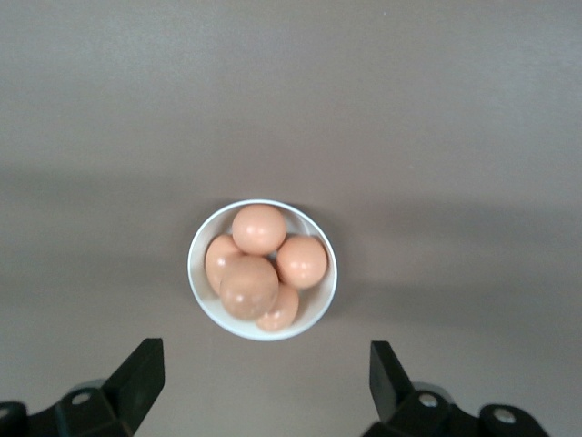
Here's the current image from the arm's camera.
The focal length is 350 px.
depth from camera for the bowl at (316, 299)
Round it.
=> 0.29m.
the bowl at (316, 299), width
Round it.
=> 0.12m.
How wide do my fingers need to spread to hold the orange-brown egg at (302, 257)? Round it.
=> 0.04m.
